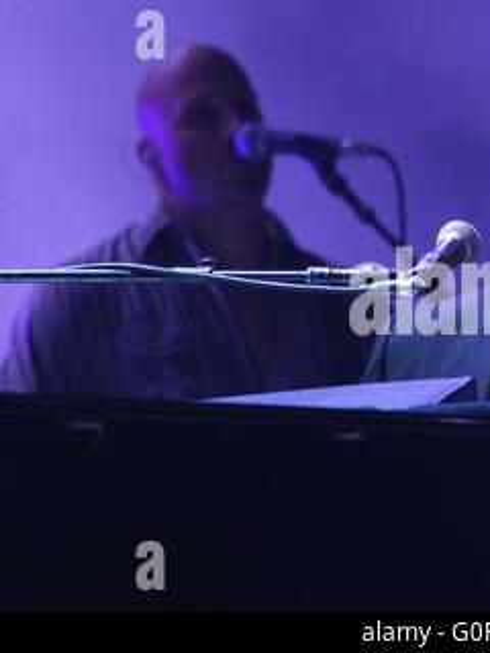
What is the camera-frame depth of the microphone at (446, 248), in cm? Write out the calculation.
Opposite edges: (422, 257), (476, 257)
Physical span across the view ~ 8.4 cm
Span in pixels = 476 - 422 = 54 px
Focal length ~ 3040 px
Depth = focal length * physical span / span in pixels = 3040 * 8.4 / 54 = 472.9 cm
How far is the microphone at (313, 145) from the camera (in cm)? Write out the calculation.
Opposite edges: (234, 145), (375, 146)
Physical span across the view ~ 39.0 cm
Span in pixels = sqrt((375 - 234)**2 + (146 - 145)**2) = 141 px
Depth = focal length * physical span / span in pixels = 3040 * 39.0 / 141 = 840.9 cm
